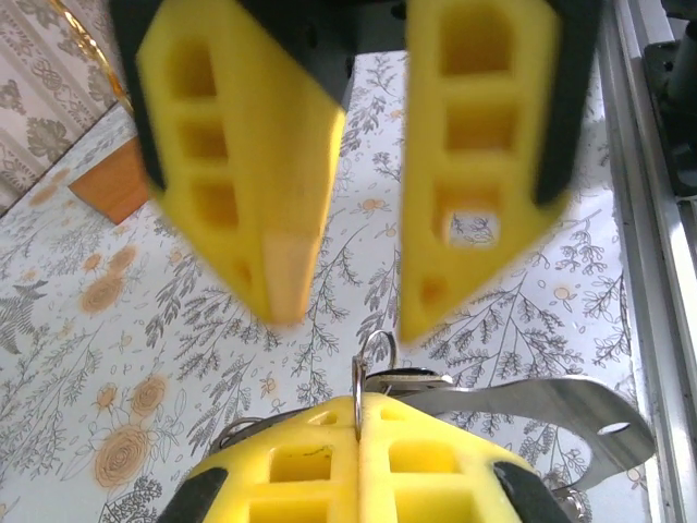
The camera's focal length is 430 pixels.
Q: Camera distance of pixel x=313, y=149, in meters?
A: 0.101 m
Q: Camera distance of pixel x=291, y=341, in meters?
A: 0.307 m
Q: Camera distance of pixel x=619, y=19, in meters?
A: 0.455 m
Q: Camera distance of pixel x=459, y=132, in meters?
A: 0.065 m
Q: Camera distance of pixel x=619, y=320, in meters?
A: 0.252 m
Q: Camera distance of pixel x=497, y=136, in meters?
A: 0.064 m
